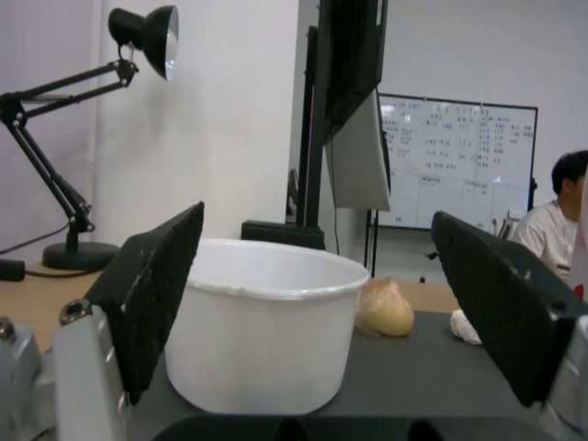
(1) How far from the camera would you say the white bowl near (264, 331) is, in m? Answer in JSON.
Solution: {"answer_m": 0.221}
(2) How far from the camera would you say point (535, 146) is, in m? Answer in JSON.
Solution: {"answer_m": 2.781}
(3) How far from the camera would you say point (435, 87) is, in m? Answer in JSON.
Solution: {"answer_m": 2.773}
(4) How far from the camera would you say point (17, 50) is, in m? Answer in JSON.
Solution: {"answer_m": 0.731}
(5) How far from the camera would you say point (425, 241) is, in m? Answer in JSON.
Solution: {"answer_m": 2.912}
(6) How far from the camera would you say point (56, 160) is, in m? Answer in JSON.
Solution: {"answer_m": 0.743}
